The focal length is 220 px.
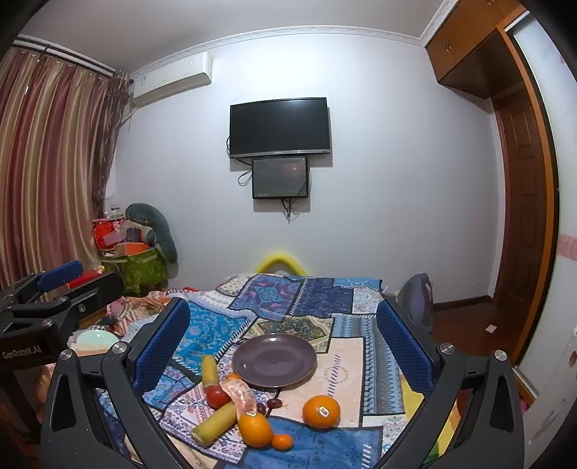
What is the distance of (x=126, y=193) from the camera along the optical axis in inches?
68.84

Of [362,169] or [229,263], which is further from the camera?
[229,263]

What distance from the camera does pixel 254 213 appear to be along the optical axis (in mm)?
1630

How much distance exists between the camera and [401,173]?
56.21 inches

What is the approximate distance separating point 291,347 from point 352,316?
10.18 inches

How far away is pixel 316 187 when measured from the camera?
153.8cm

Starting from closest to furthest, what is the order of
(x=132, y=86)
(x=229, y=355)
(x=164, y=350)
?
(x=164, y=350)
(x=229, y=355)
(x=132, y=86)

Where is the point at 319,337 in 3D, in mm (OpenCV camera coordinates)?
(104, 274, 572)

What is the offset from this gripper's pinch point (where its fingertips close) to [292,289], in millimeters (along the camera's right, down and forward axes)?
(41, 159, 730)

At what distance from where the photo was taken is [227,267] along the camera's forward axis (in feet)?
5.658

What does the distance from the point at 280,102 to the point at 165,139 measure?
1.044 m

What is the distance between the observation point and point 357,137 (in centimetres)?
143.3

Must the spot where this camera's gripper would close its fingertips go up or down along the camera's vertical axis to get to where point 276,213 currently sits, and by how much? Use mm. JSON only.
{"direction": "up", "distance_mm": 225}

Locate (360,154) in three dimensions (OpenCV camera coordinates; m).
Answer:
(0.567, -0.606, 1.452)

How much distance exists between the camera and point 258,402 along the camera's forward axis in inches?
12.92

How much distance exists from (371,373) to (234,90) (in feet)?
6.353

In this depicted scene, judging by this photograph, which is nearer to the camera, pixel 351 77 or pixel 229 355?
pixel 229 355

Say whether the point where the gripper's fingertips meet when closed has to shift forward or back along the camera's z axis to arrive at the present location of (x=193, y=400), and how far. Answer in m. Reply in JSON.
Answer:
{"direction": "forward", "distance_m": 0.191}

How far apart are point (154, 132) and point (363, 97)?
5.921ft

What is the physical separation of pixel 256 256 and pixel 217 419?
1427 millimetres

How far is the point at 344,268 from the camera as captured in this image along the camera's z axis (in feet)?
5.269

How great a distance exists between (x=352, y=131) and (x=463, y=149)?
1.025m

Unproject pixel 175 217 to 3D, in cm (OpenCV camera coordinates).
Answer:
(-89.3, -18.2, 171.4)

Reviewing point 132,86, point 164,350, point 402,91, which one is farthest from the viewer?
point 132,86

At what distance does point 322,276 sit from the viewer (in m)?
1.635

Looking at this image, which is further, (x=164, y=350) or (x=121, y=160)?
(x=121, y=160)

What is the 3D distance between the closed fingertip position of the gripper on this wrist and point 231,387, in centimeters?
32.3
